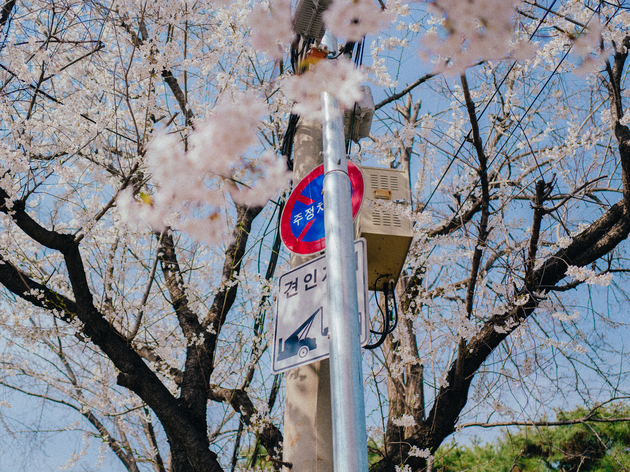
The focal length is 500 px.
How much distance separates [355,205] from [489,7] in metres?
1.41

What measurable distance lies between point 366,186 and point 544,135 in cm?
369

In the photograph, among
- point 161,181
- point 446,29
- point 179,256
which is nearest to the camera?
point 446,29

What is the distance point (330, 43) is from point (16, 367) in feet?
21.7

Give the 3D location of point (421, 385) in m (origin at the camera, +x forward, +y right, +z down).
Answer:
(5.24, 1.13, 1.58)

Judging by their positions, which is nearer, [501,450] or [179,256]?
[179,256]

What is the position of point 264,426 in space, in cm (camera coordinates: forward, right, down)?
(458, -46, 175)

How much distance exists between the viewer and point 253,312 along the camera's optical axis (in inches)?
211

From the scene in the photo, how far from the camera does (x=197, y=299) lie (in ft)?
16.1

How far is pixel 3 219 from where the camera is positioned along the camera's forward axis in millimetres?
5286

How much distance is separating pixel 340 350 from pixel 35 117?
5.07 meters

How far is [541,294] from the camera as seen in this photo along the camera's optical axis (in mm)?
3566

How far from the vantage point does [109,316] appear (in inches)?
190

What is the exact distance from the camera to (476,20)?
9.97ft

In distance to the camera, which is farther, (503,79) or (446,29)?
(503,79)

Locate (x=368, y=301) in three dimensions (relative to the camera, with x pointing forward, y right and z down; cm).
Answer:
(228, 24, 30)

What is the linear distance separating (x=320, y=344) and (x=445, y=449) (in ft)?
22.9

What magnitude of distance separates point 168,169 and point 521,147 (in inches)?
131

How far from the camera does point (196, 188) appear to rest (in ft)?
14.4

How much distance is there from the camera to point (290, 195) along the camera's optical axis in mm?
2843

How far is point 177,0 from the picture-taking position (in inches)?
208

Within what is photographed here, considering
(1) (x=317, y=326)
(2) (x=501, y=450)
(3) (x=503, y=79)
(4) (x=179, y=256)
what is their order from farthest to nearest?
1. (2) (x=501, y=450)
2. (4) (x=179, y=256)
3. (3) (x=503, y=79)
4. (1) (x=317, y=326)
